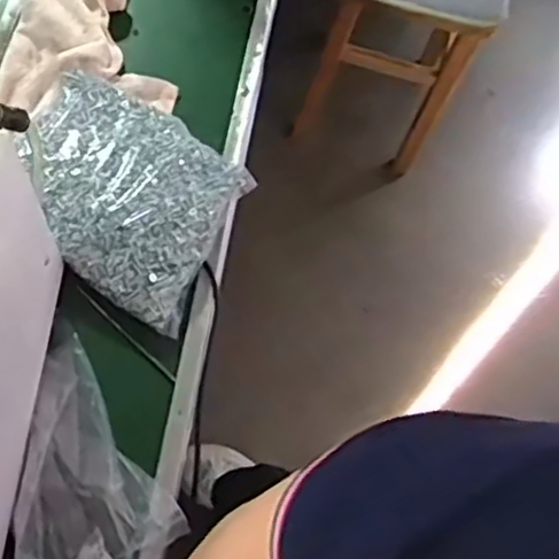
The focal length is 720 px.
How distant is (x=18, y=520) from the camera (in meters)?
0.585

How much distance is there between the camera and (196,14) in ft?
2.615

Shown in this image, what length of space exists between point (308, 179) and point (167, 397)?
900 mm

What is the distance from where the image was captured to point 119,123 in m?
0.700

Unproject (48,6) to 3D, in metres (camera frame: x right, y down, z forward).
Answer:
(-0.248, -0.296, 0.725)

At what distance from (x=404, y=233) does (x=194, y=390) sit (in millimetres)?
939

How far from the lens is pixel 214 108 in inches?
29.96

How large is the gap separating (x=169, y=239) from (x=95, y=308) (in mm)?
95

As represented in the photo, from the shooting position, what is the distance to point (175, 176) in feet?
2.269

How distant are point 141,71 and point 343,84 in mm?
646

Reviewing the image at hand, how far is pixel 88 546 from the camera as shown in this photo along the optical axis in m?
0.606

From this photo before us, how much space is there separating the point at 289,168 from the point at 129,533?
39.34 inches

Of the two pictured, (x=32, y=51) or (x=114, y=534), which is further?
(x=32, y=51)

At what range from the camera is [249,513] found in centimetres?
40.6

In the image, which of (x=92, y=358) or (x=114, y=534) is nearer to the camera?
(x=114, y=534)

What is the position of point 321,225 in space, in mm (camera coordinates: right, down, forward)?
(78, -113, 1498)

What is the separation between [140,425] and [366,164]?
96.9 centimetres

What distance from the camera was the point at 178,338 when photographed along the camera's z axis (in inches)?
26.53

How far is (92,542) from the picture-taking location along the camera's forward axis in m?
0.611

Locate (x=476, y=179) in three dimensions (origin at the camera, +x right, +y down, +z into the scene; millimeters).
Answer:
(399, -219, 1615)

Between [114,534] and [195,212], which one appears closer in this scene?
[114,534]
